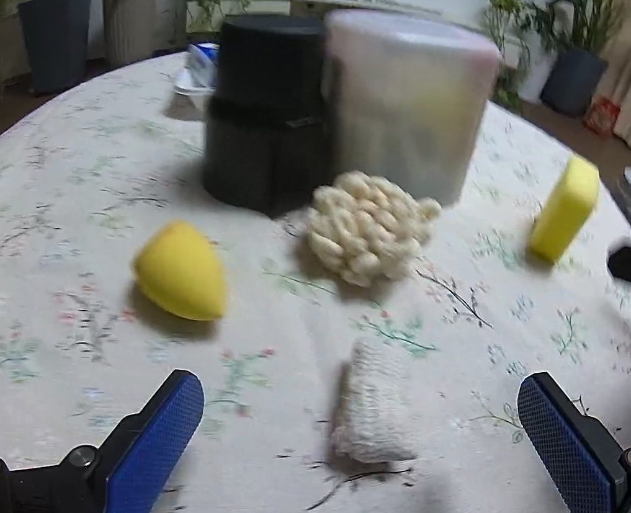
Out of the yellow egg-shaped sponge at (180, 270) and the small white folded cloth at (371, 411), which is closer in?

the small white folded cloth

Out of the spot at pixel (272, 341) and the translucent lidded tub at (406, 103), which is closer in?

the spot at pixel (272, 341)

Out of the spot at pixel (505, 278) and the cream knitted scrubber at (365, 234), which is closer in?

the cream knitted scrubber at (365, 234)

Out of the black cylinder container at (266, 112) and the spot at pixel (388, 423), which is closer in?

the spot at pixel (388, 423)

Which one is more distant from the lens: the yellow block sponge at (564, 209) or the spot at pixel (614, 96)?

the spot at pixel (614, 96)

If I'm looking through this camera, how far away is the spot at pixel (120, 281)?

189 millimeters

